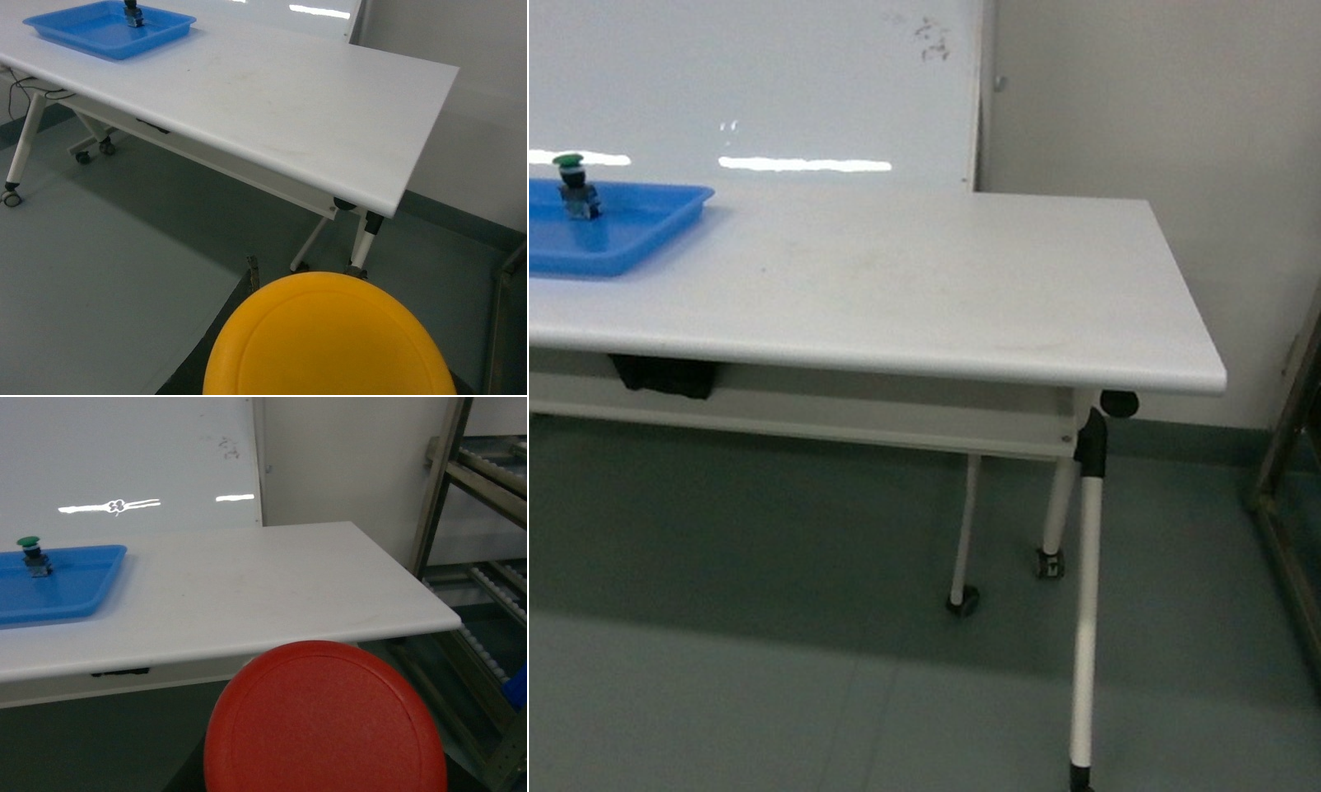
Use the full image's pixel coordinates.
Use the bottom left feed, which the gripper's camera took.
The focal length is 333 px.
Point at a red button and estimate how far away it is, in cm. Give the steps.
Pixel: (324, 719)
Opposite edges: (211, 716), (431, 716)
Size in the image = 431 − 211 = 220 px
True size ≈ 4.7 cm
Depth = focal length × true size ÷ size in the image = 333 × 4.7 ÷ 220 = 7.1 cm
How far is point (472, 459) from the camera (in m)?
1.019
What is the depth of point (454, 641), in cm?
118.5
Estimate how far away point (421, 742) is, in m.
0.066
